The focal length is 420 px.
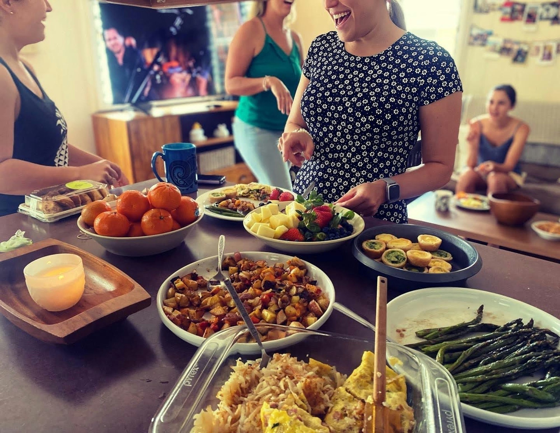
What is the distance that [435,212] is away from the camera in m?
3.00

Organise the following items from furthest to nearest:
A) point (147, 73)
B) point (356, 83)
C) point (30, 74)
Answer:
1. point (147, 73)
2. point (30, 74)
3. point (356, 83)

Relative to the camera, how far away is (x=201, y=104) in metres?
4.66

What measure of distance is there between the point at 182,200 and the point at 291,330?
1.98ft

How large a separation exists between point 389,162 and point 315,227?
55 cm

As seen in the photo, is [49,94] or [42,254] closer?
[42,254]

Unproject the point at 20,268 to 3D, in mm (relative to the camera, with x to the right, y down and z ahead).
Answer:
(-601, 120, 984)

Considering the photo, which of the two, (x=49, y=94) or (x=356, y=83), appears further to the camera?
(x=49, y=94)

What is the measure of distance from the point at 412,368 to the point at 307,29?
5292 mm

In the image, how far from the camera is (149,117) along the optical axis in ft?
12.3

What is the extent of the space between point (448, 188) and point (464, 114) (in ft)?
3.43

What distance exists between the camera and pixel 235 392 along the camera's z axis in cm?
60

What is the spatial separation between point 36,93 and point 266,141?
1207 mm

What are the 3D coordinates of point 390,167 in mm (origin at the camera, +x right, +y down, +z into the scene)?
(396, -175, 1521)

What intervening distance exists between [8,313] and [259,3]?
2081mm

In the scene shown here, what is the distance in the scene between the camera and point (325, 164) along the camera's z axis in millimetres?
1580

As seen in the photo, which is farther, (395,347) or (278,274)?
(278,274)

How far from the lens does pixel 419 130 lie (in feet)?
4.86

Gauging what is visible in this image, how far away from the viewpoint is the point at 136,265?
108 cm

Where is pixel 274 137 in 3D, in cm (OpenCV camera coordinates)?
(-3, -47, 251)

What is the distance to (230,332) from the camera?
2.17 feet

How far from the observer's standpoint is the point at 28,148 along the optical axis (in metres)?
1.67

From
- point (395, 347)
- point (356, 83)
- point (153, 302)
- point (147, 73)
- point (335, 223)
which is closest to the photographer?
point (395, 347)
